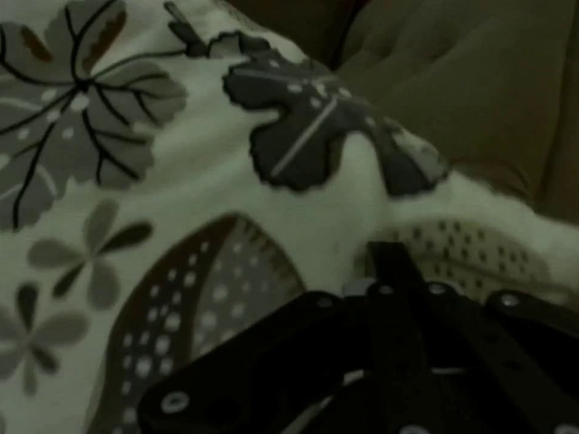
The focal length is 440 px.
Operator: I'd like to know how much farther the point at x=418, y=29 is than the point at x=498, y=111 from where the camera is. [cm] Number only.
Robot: 16.9
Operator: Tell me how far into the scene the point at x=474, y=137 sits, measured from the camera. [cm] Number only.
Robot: 32.2
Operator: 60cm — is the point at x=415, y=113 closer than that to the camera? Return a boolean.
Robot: True
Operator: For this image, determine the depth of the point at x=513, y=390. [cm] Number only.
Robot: 7.8
